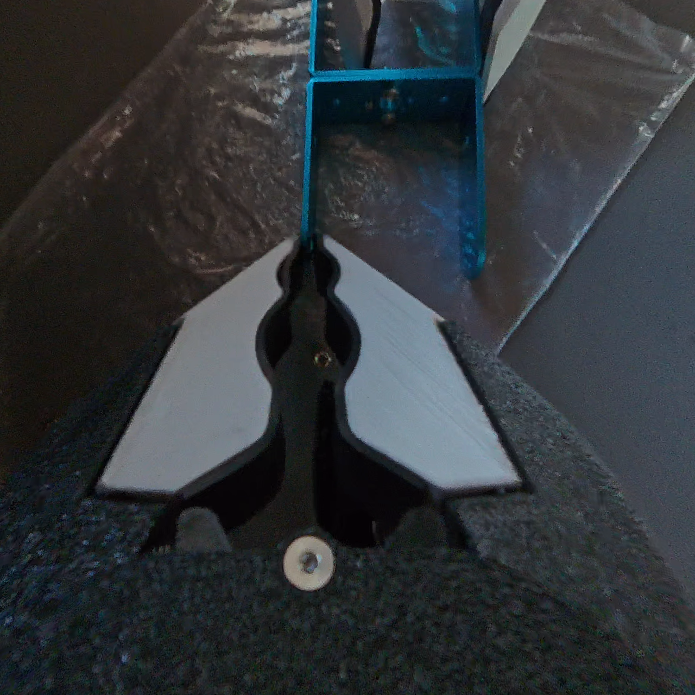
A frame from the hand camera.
Q: Where along the depth axis is the surface at (125, 464), counting from the camera? Use inches. Leave out the unit.
A: 2.7
Q: Where along the depth axis is the surface at (181, 17), counting from the camera? Use inches. Leave out the unit.
A: 6.4
Q: Where along the depth axis is the surface at (625, 59), counting from the camera? Use inches. Leave out the unit.
A: 6.2
Q: Where along the depth axis is the surface at (677, 254), counting from the camera? Use inches. Leave out the unit.
A: 6.0
Q: Where along the depth axis is the surface at (650, 314), counting from the camera? Use inches. Leave out the unit.
A: 6.0
